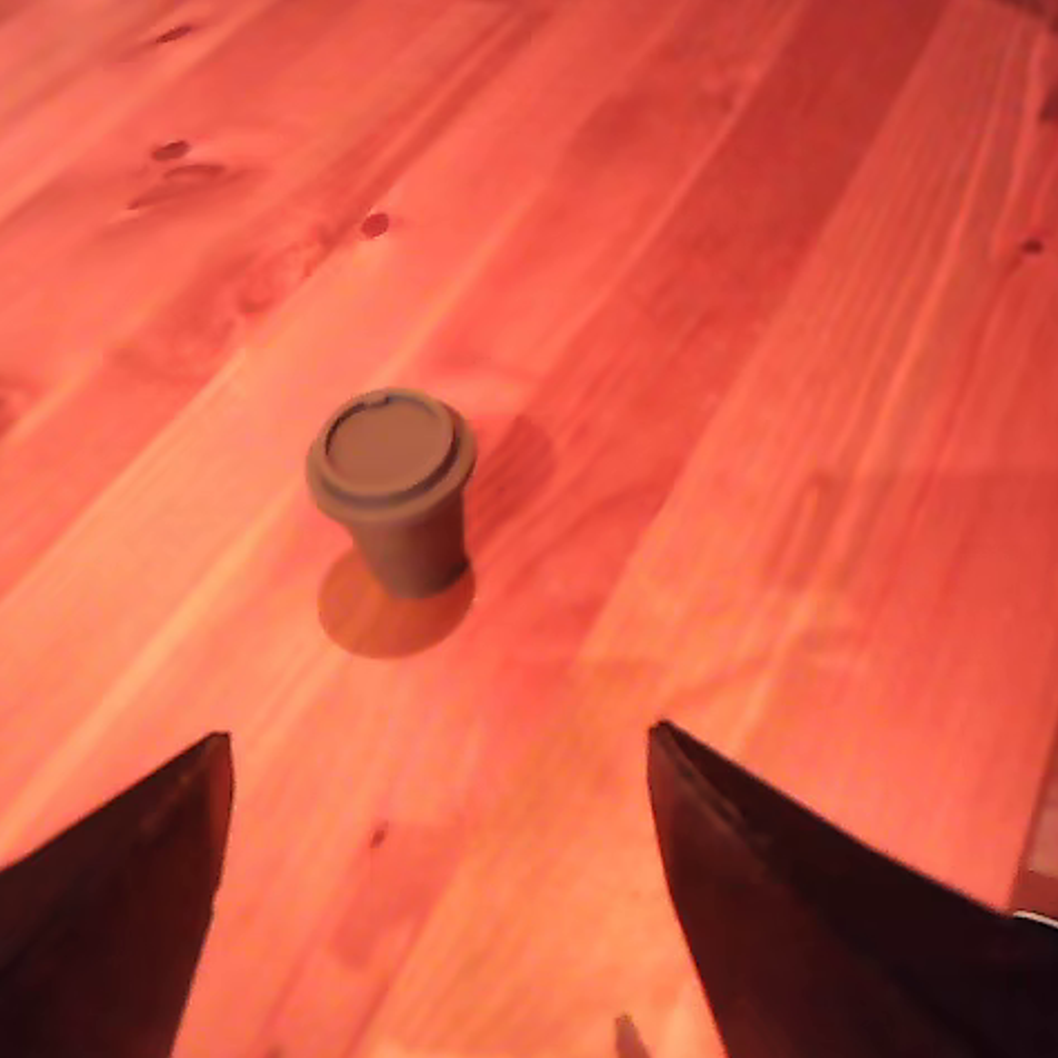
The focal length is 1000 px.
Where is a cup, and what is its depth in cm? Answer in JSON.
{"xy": [396, 454], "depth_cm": 20.7}
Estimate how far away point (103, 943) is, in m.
0.09
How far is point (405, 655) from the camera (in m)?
0.22
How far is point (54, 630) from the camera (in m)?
0.25
